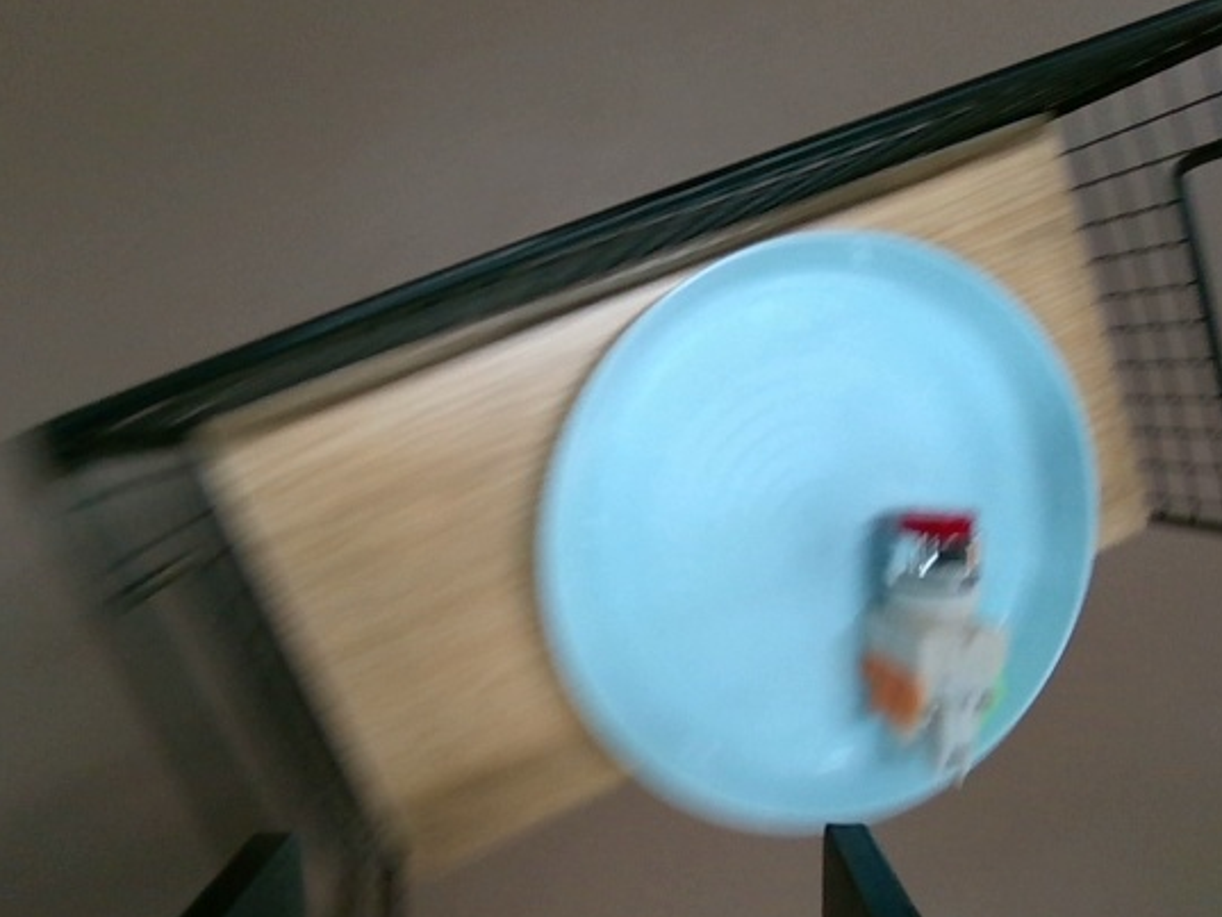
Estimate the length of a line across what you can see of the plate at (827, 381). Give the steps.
Actual size ≈ 19.4 cm
Edge pixels: (605, 743), (1030, 318)
Size in the image = √((1030 - 605)² + (743 - 318)²) = 601 px
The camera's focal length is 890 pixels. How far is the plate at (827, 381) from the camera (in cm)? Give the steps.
Distance = focal length × actual size / size in the image = 890 × 19.4 / 601 = 28.7 cm
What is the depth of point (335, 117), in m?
0.384
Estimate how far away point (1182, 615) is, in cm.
53.3
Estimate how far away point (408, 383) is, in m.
0.254
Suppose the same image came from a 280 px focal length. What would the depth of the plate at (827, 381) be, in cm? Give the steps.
Distance = focal length × actual size / size in the image = 280 × 19.4 / 601 = 9.0 cm
